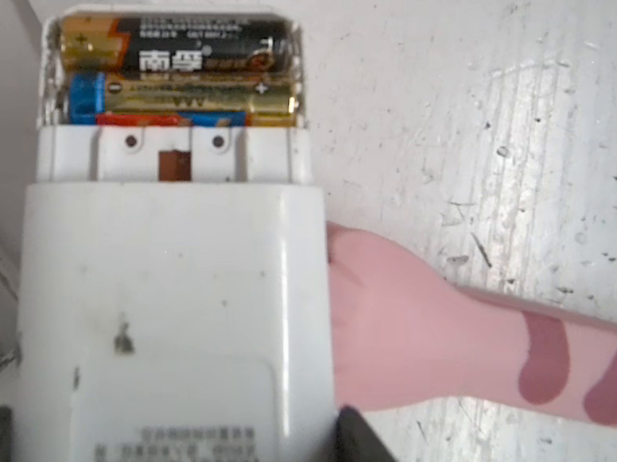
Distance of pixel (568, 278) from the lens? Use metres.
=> 0.206 m from the camera.
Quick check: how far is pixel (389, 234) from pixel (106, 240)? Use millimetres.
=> Roughly 123 mm.
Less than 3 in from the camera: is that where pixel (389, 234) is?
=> no
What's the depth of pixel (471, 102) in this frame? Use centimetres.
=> It's about 19.6 cm away.
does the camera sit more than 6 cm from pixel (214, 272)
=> yes
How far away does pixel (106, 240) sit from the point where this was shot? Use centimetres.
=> I'd estimate 8.5 cm.
